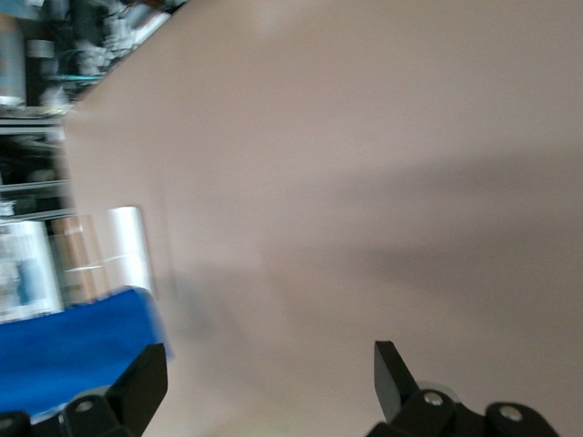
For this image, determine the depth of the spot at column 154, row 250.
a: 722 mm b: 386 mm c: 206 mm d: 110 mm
a
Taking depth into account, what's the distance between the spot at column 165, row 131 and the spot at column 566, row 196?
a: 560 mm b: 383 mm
a
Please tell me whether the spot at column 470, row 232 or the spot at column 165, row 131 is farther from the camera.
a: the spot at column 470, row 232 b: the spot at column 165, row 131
b
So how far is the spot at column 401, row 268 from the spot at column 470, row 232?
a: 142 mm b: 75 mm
b
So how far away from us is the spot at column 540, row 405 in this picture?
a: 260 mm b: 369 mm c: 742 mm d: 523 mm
a
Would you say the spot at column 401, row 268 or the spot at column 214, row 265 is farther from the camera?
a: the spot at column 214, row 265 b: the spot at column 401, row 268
a
